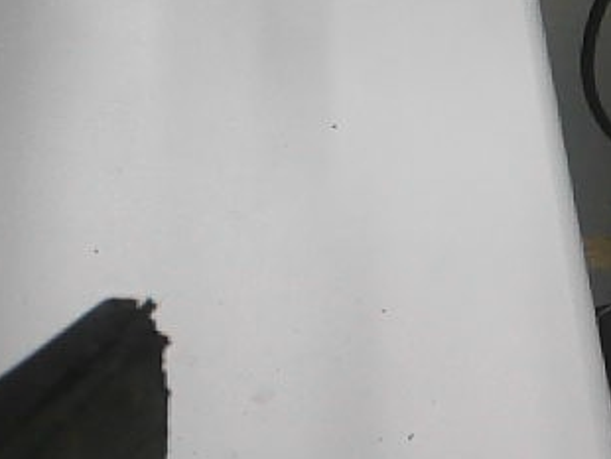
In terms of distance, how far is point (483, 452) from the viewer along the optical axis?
1.001ft

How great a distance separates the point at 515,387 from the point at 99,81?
0.623 ft

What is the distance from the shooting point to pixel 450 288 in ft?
1.073

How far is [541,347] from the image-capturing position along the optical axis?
0.316 m

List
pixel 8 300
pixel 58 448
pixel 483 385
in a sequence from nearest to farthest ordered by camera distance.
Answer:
pixel 58 448, pixel 483 385, pixel 8 300

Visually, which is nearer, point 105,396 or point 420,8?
point 105,396

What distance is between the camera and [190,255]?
34.1 centimetres

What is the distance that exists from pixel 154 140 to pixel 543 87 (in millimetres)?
146

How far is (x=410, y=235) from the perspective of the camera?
0.336 m

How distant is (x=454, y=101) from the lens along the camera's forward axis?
0.356 metres

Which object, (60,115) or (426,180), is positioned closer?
(426,180)

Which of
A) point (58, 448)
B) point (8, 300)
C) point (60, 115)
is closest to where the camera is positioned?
point (58, 448)

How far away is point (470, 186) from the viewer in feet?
1.121

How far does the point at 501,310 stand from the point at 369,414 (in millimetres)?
55

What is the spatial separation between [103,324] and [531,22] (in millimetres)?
296

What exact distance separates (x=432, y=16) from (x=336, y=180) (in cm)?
8.1

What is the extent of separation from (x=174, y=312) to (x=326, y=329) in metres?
0.051

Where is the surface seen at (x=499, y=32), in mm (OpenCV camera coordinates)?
(75, -77, 367)

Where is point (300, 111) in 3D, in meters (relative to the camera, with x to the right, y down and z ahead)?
(-0.002, -0.044, 0.360)

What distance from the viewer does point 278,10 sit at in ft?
1.245

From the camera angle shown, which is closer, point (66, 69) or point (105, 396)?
point (105, 396)

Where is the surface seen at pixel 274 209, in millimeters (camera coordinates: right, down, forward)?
(-11, -7, 345)

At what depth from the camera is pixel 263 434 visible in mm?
314
